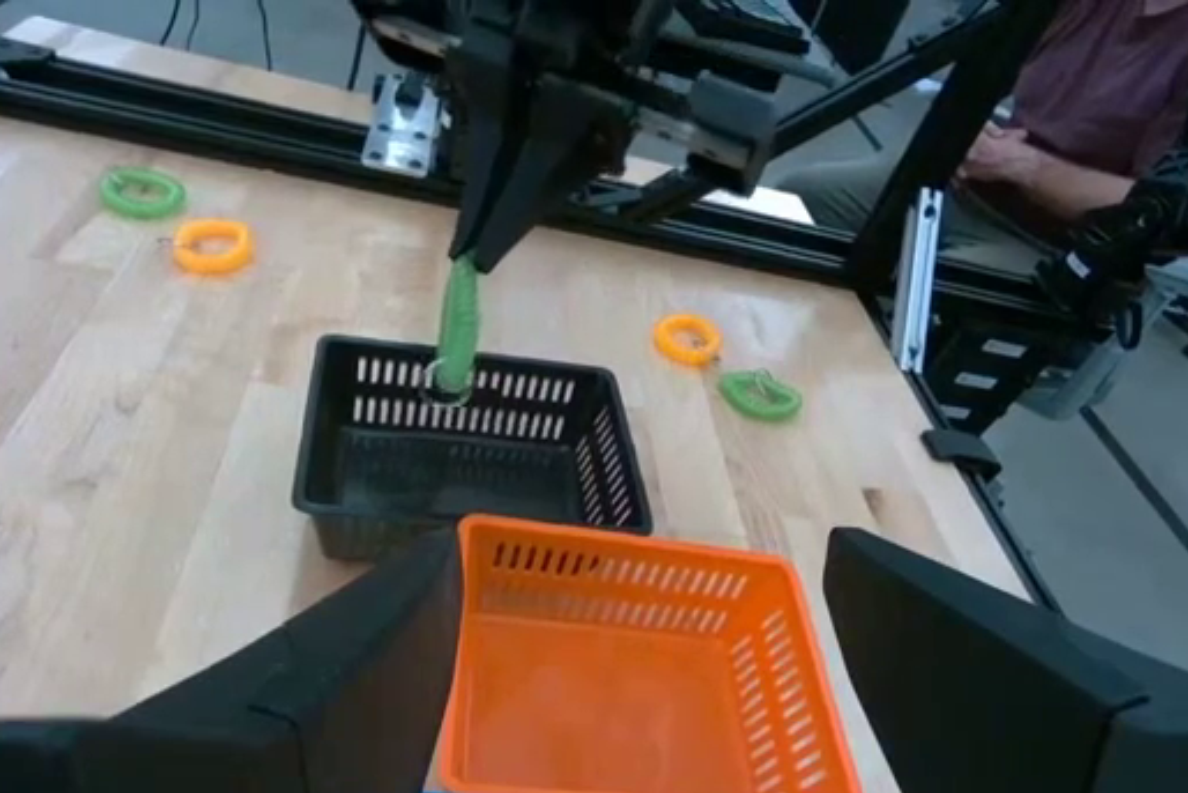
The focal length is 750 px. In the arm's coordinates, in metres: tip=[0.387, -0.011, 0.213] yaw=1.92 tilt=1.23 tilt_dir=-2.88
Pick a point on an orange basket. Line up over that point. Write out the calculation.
Orange basket: pixel (629, 671)
Spot straight below the gripper: below the picture
Gap right in the picture ≈ 0.073 m
Gap up in the picture ≈ 0.117 m
Picture right, in the arm's axes = (cos(yaw), sin(yaw)) = (cos(1.92), sin(1.92)) = (-0.342, 0.940)
Picture up, in the arm's axes = (-sin(yaw), cos(yaw)) = (-0.940, -0.342)
Move = gap right · picture right + gap up · picture up = 0.073 · (-0.342, 0.940) + 0.117 · (-0.940, -0.342) = (-0.135, 0.029) m
Target = tip + move = (0.387, -0.011) + (-0.135, 0.029) = (0.252, 0.018) m
Length of the move = √((-0.135)² + 0.029²) = 0.138 m
Lined up to begin with (within 0.02 m)? 0.138 ≥ 0.02, so no
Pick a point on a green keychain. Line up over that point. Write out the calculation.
Green keychain: pixel (456, 336)
Spot straight below the gripper: below the picture
Gap right in the picture ≈ -0.033 m
Gap up in the picture ≈ 0.189 m
Picture right, in the arm's axes = (cos(yaw), sin(yaw)) = (cos(1.92), sin(1.92)) = (-0.342, 0.940)
Picture up, in the arm's axes = (-sin(yaw), cos(yaw)) = (-0.940, -0.342)
Move = gap right · picture right + gap up · picture up = -0.033 · (-0.342, 0.940) + 0.189 · (-0.940, -0.342) = (-0.166, -0.096) m
Target = tip + move = (0.387, -0.011) + (-0.166, -0.096) = (0.221, -0.107) m
Length of the move = √((-0.166)² + (-0.096)²) = 0.192 m
Lined up to begin with (within 0.02 m)? 0.192 ≥ 0.02, so no
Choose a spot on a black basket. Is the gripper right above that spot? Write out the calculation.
Black basket: pixel (470, 451)
Spot straight below the gripper: below the picture
Gap right in the picture ≈ -0.015 m
Gap up in the picture ≈ 0.234 m
Picture right, in the arm's axes = (cos(yaw), sin(yaw)) = (cos(1.92), sin(1.92)) = (-0.342, 0.940)
Picture up, in the arm's axes = (-sin(yaw), cos(yaw)) = (-0.940, -0.342)
Move = gap right · picture right + gap up · picture up = -0.015 · (-0.342, 0.940) + 0.234 · (-0.940, -0.342) = (-0.215, -0.094) m
Target = tip + move = (0.387, -0.011) + (-0.215, -0.094) = (0.172, -0.105) m
Length of the move = √((-0.215)² + (-0.094)²) = 0.235 m
Lined up (within 0.02 m)? 0.235 ≥ 0.02, so no
